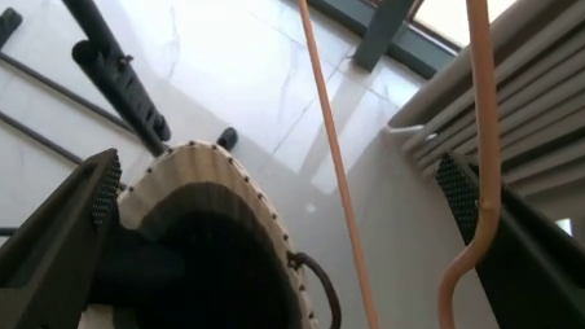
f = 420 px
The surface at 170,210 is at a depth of 73.2 cm.
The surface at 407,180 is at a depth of 105.2 cm.
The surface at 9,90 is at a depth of 98.6 cm.
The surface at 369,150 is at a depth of 105.9 cm.
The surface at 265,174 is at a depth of 103.7 cm.
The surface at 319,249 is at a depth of 102.3 cm.
